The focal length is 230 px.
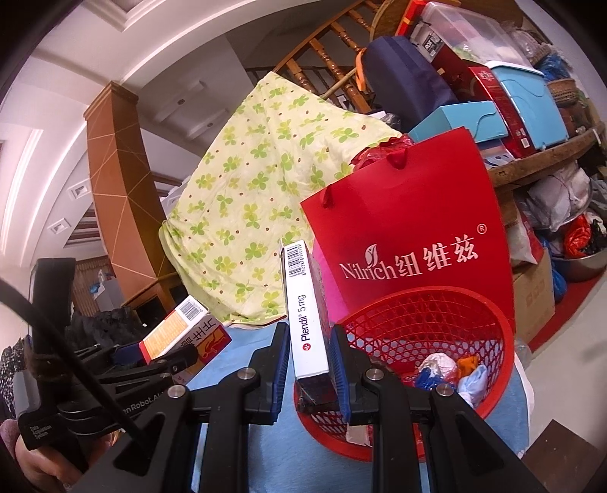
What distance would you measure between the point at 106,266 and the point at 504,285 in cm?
548.7

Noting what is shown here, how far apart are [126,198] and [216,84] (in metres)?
2.226

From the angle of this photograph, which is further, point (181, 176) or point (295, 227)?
point (181, 176)

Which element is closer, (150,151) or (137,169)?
(137,169)

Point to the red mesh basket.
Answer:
[489, 315]

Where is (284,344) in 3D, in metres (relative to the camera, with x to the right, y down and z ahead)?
(-0.010, 0.034, 0.100)

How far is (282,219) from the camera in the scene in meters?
1.256

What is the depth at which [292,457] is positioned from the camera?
0.264 m

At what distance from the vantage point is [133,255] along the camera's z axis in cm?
117.3

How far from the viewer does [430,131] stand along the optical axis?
0.489 metres

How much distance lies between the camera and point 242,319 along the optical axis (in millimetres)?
1066

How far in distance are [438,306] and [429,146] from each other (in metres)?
0.214

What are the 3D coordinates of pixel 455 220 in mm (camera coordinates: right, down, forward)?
(197, -62, 261)

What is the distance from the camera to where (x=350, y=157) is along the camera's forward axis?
0.682 meters

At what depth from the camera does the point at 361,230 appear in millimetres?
351

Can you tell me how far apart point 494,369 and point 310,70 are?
485.7 centimetres

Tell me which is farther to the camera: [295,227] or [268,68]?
[268,68]

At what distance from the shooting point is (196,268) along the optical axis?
127.5 centimetres
